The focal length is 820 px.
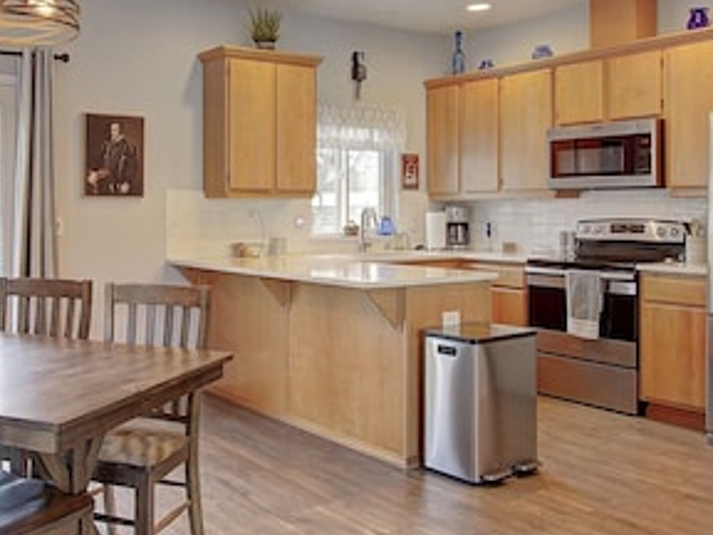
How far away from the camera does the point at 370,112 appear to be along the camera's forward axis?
6.47 metres

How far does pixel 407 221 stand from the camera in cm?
681

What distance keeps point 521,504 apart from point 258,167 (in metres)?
2.74

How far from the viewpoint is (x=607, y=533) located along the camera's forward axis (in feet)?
11.3

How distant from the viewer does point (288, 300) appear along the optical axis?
479 centimetres

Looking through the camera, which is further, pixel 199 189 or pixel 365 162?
pixel 365 162

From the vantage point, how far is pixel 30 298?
11.2ft

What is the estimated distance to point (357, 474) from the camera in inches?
158

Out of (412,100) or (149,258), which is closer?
(149,258)

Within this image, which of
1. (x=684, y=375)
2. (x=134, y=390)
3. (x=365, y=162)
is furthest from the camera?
(x=365, y=162)

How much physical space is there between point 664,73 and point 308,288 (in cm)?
260

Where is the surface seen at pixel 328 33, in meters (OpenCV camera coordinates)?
(-0.23, -1.78, 6.17)

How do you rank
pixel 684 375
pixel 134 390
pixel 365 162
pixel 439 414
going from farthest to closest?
1. pixel 365 162
2. pixel 684 375
3. pixel 439 414
4. pixel 134 390

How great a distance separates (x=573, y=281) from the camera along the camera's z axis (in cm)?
548

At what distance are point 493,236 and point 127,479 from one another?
4.73 metres

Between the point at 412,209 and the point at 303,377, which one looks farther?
the point at 412,209

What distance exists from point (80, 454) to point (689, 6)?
488 centimetres

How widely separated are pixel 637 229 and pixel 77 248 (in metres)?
3.61

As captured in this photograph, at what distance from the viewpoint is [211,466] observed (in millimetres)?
3981

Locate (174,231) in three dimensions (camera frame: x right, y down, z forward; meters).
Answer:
(-1.23, -0.24, 5.40)

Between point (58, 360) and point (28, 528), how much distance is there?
775 mm

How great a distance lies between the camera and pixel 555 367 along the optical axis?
18.5 ft

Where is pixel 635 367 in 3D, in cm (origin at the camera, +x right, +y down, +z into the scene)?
(159, 57, 523)
